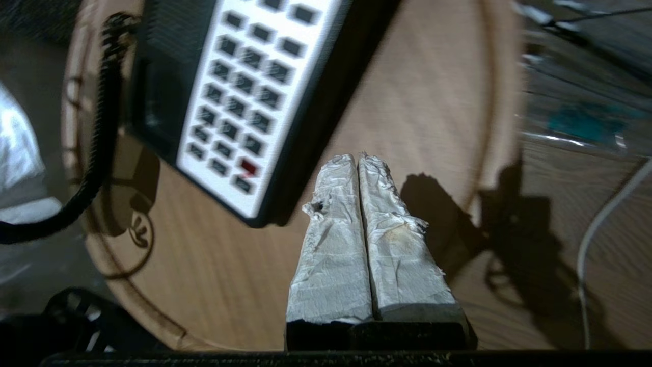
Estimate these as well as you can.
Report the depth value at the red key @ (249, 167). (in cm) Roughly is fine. 20 centimetres.
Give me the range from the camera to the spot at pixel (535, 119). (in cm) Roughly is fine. 16 centimetres.
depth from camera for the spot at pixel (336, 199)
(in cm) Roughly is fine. 10 centimetres.
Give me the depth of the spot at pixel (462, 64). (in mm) 177 millimetres.
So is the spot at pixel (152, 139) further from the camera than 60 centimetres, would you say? Nope.
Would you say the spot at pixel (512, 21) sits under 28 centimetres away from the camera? Yep.
